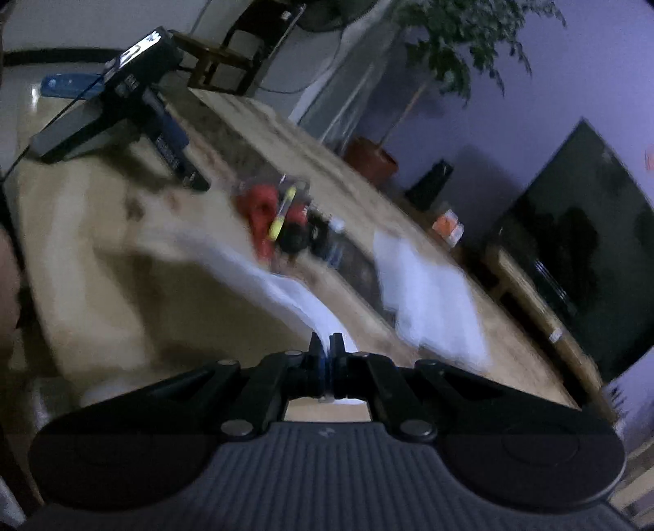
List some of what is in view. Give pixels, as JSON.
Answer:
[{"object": "white cloth", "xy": [286, 294]}]

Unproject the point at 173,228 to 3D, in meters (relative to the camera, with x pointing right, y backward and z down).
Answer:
(-0.149, -0.271, -0.037)

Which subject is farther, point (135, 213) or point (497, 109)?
point (497, 109)

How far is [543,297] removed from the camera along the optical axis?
106.4cm

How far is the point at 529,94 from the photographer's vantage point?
1.09m

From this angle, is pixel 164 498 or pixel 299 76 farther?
pixel 299 76

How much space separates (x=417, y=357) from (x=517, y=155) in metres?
1.38

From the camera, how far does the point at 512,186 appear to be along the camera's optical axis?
1277 millimetres

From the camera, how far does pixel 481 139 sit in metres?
1.30

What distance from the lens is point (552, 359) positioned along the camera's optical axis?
1027mm

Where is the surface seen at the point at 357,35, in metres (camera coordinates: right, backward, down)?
(0.136, -1.087, -1.043)

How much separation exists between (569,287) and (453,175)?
789mm

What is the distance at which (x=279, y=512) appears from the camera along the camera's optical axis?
1.35 inches

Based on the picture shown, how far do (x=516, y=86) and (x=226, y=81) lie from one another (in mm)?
1662

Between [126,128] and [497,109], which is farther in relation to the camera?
[497,109]

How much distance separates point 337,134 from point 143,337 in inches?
52.85

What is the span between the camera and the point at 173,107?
459 mm

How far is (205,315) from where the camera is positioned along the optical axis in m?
0.23
